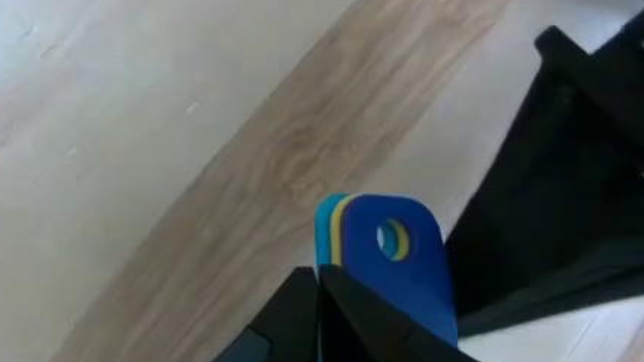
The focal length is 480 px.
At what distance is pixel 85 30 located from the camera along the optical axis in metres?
0.119

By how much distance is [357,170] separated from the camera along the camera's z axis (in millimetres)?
165

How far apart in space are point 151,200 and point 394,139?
0.283 ft

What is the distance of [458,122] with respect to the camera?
0.188 meters

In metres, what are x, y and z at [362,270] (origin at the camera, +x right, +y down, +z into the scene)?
(0.009, 0.022, 0.117)

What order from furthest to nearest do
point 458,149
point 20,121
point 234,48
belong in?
point 458,149 > point 234,48 > point 20,121

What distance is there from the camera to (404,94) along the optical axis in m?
0.174

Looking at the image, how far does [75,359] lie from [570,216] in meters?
0.129

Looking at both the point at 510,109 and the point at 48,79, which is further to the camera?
the point at 510,109

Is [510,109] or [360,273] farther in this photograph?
[510,109]

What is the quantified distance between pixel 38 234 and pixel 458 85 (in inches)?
5.90

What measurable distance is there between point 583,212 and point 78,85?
126mm

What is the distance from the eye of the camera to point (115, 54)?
12.3 cm

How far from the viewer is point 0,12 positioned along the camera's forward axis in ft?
0.356

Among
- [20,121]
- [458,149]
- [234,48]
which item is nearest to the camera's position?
[20,121]

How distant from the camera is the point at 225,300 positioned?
5.62 inches

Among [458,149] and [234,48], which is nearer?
[234,48]

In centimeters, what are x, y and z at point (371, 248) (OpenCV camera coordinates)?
(1.2, 1.7, 12.1)

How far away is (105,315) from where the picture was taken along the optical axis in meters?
0.124

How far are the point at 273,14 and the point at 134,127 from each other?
2.14 inches

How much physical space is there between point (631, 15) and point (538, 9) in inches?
2.49

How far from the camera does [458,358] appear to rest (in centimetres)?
6.5

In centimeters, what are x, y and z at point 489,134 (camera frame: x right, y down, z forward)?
(6.5, -1.8, 19.7)
